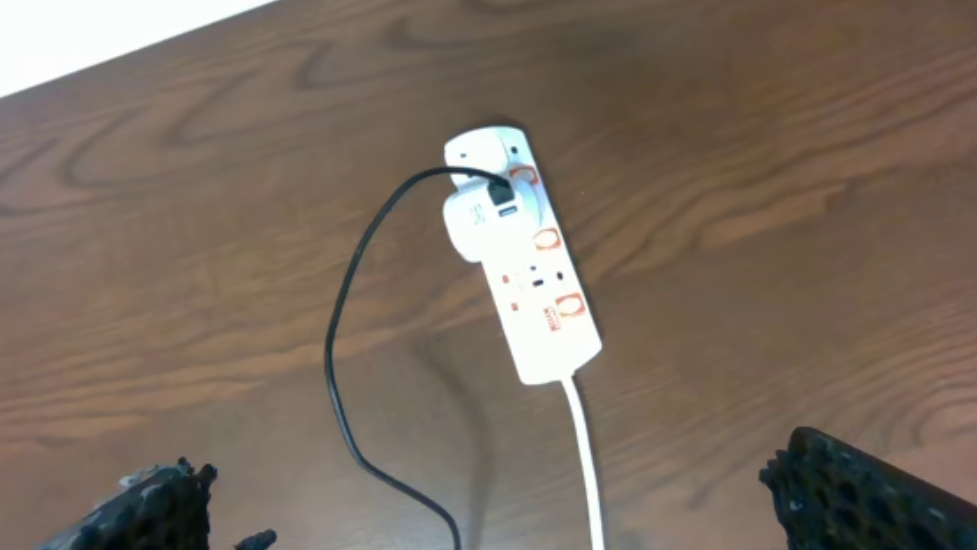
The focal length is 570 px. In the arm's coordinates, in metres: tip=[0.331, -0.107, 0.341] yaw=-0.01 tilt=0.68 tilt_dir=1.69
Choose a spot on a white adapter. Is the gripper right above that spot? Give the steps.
White adapter: at (505, 233)
Going straight down, the gripper lands at: (523, 446)
Error right in the picture ~ -0.008 m
Error up in the picture ~ 0.149 m
Picture right, in the arm's axes = (cos(yaw), sin(yaw)) = (cos(-0.01), sin(-0.01)) = (1.000, -0.010)
Picture up, in the arm's axes = (-sin(yaw), cos(yaw)) = (0.010, 1.000)
Move = error right * picture right + error up * picture up = -0.008 * (1.000, -0.010) + 0.149 * (0.010, 1.000) = (-0.007, 0.149) m
Goal = tip + move = (0.331, -0.107) + (-0.007, 0.149) = (0.324, 0.042) m
Length of the move = sqrt((-0.007)**2 + 0.149**2) = 0.149 m
Lined up (within 0.02 m)? 0.149 >= 0.02, so no
